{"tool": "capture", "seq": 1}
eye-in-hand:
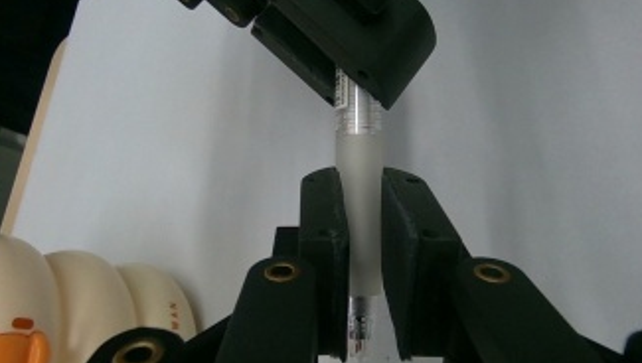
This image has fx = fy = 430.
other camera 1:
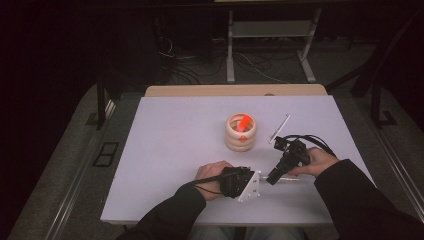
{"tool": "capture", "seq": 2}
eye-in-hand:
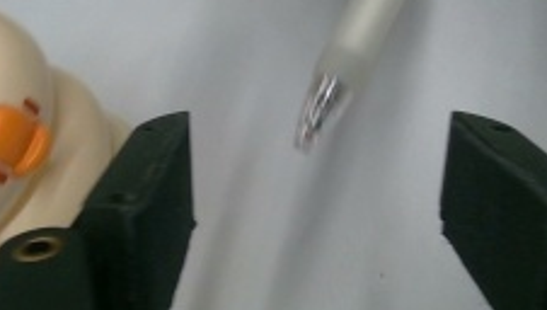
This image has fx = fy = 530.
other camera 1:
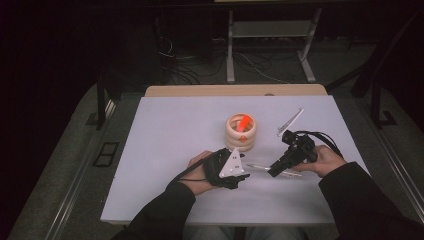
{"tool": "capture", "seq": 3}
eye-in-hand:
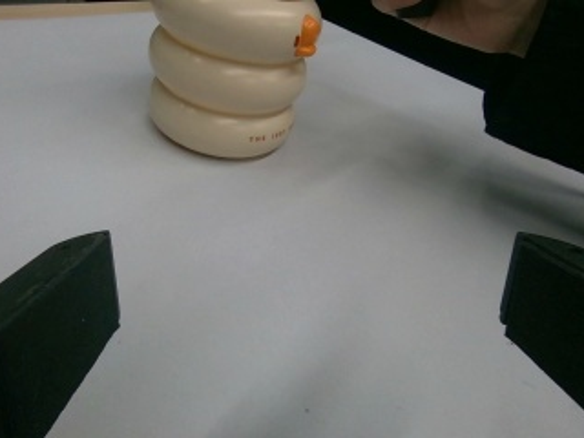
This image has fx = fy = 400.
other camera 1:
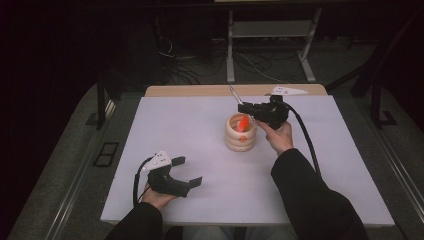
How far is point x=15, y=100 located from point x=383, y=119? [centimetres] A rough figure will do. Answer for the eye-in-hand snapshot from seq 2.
13 cm
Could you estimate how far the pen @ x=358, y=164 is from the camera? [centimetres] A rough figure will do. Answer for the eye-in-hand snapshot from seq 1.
9 cm
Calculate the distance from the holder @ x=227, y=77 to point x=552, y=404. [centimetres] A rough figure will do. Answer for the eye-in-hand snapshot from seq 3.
23 cm
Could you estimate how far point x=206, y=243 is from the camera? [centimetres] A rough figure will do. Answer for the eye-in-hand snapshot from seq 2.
21 cm
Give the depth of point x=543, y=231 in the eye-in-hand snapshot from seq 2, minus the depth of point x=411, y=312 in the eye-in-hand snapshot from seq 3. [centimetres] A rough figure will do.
-14 cm
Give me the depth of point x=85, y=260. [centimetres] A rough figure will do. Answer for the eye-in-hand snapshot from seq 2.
7 cm
